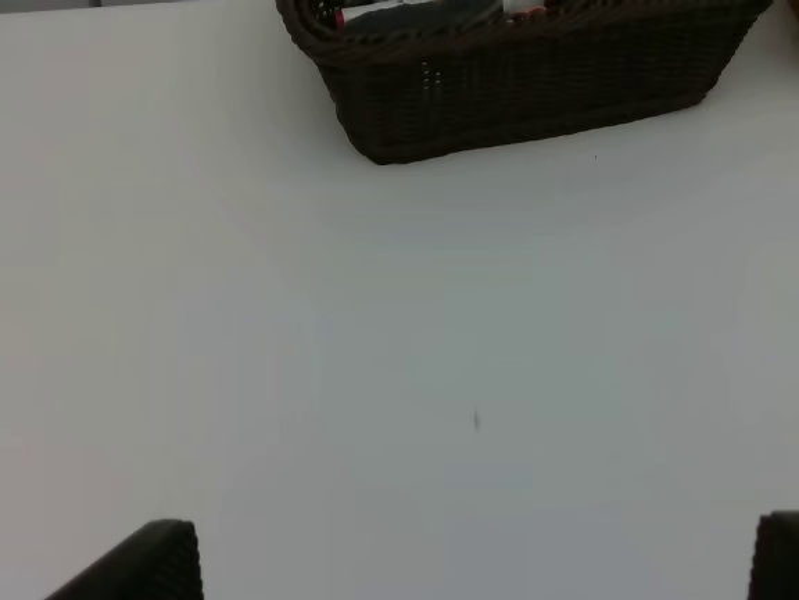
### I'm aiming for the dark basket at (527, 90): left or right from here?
right

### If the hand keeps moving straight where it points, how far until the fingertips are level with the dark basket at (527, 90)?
399 mm

